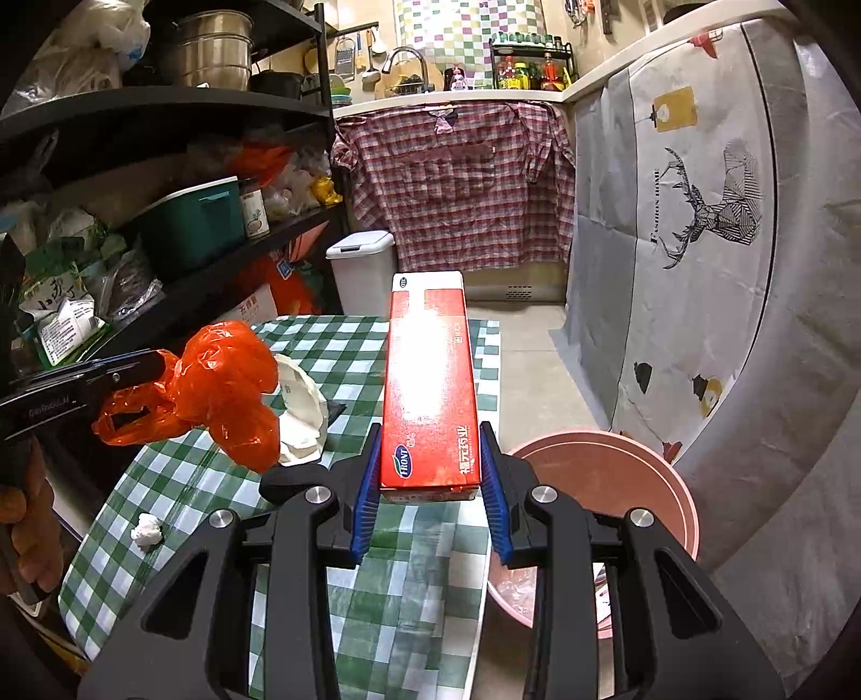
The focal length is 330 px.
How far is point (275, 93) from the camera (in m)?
0.690
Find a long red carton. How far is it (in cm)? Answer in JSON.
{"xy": [429, 457], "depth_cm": 10.6}
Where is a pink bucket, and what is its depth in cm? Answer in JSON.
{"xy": [611, 472], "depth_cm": 35.7}
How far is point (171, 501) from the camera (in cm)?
26.2
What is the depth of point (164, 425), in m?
0.150
